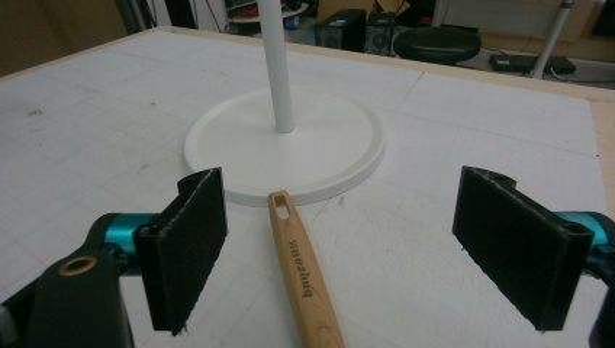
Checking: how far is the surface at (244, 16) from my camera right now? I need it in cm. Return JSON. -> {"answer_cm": 278.5}
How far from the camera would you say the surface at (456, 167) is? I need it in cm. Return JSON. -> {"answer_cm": 28.9}
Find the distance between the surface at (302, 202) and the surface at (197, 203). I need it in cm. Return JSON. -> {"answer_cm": 18.0}
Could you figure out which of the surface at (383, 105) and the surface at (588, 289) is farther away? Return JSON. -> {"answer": "surface at (383, 105)"}
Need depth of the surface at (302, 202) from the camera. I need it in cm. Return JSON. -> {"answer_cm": 25.9}
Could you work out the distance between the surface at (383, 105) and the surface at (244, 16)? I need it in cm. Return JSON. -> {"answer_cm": 280.9}
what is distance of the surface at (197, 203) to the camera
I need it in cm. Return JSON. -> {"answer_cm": 8.1}
